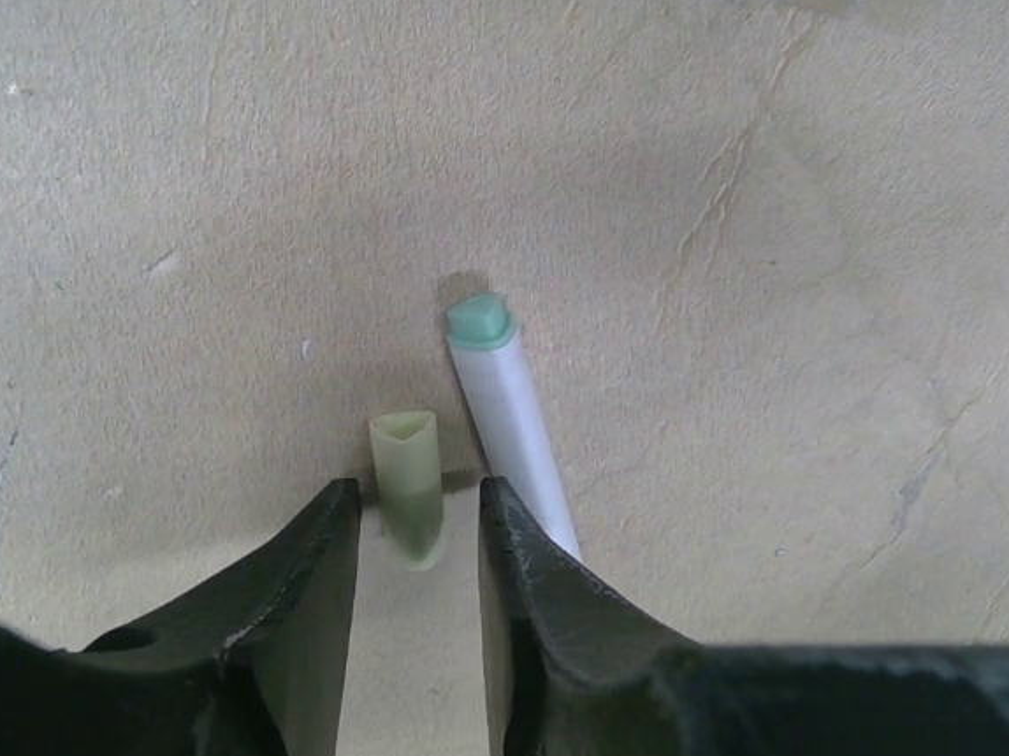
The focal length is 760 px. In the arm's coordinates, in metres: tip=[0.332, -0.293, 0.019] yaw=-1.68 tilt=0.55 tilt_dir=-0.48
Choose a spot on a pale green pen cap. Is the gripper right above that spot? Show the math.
Pale green pen cap: pixel (410, 493)
Spot straight below the gripper: (423, 487)
Error right in the picture ≈ -0.003 m
Error up in the picture ≈ 0.000 m
Picture right, in the arm's axes = (cos(yaw), sin(yaw)) = (cos(-1.68), sin(-1.68)) = (-0.109, -0.994)
Picture up, in the arm's axes = (-sin(yaw), cos(yaw)) = (0.994, -0.109)
Move = error right * picture right + error up * picture up = -0.003 * (-0.109, -0.994) + 0.000 * (0.994, -0.109) = (0.000, 0.003) m
Goal = tip + move = (0.332, -0.293) + (0.000, 0.003) = (0.332, -0.290) m
Distance to move = sqrt(0.000^2 + 0.003^2) = 0.003 m
Lined up (within 0.02 m)? 0.003 < 0.02, so yes
